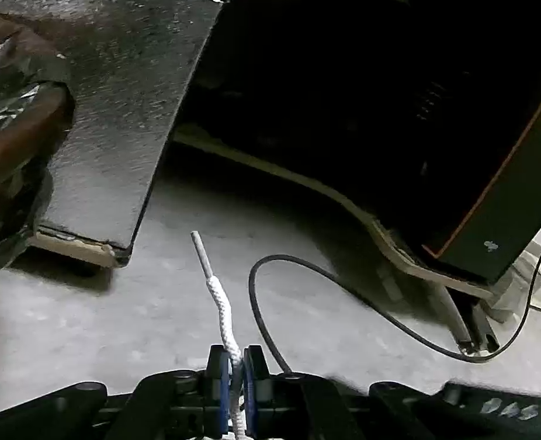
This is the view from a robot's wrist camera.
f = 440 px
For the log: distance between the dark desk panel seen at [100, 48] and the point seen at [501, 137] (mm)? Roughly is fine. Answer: Around 501 millimetres.
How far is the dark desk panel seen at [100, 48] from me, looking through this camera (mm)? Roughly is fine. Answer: Around 307 millimetres.
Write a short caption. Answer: A gripper holds a white cord near dark furniture.
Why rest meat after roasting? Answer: Resting helps the meat keep more of its juices when it is cut.
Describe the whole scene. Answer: A dark gripper at the bottom of the view holds a white cord that sticks upward. Behind it is a pale grey floor with a thin black cable curving across it. Dark furniture-like panels with lighter edges stand above, with a deep shadow between them.
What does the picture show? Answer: It shows a black gripper holding a white cord above a grey floor, near dark panels and a black cable.
